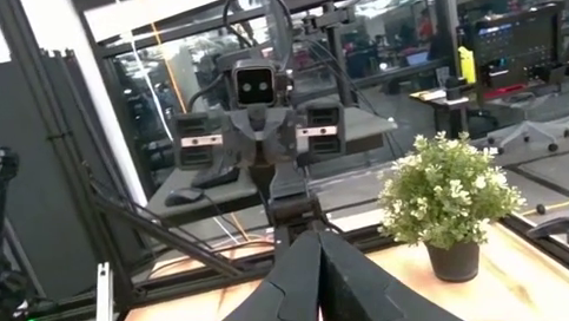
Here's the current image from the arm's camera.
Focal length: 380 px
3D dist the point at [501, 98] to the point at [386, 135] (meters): 1.44
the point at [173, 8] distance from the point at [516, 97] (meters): 2.87
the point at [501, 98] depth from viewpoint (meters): 2.21
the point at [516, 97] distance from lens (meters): 2.30
